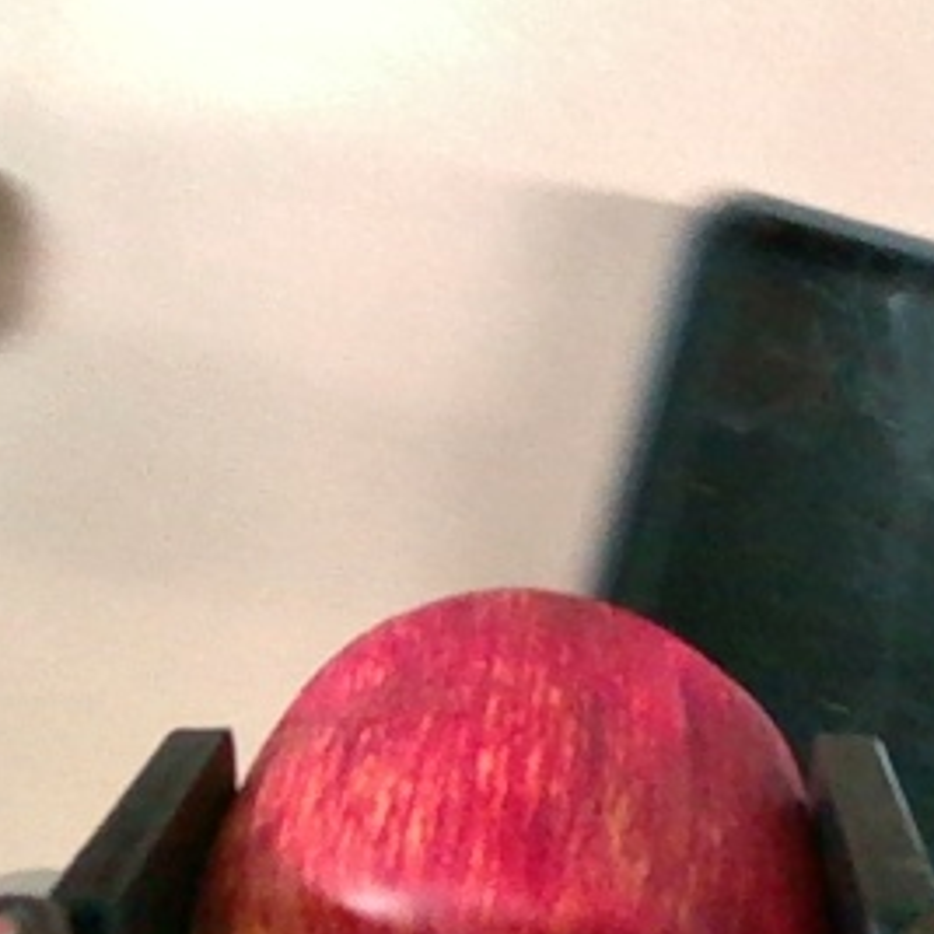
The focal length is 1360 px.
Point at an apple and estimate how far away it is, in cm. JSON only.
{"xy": [512, 911], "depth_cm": 11.4}
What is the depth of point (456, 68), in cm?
39.2
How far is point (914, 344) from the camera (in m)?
0.381
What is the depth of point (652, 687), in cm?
13.5
